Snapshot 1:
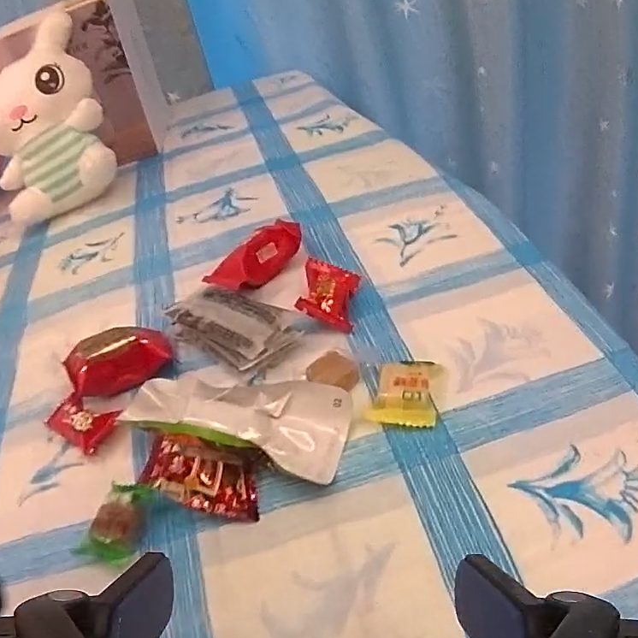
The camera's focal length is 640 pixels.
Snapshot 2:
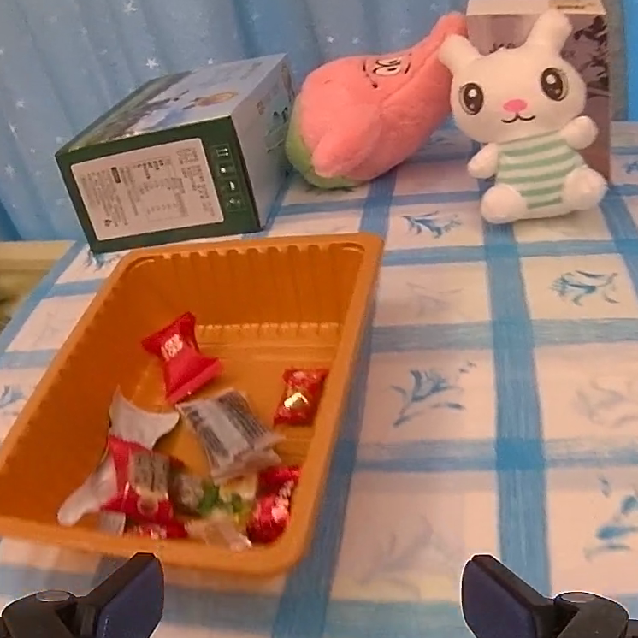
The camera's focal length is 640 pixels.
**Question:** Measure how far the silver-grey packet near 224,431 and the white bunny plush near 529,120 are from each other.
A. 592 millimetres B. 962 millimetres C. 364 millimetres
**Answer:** C.

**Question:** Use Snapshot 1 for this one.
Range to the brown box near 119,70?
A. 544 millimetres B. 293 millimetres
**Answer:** A.

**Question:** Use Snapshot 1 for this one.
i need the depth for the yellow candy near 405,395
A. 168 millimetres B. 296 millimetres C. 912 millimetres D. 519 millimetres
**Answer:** B.

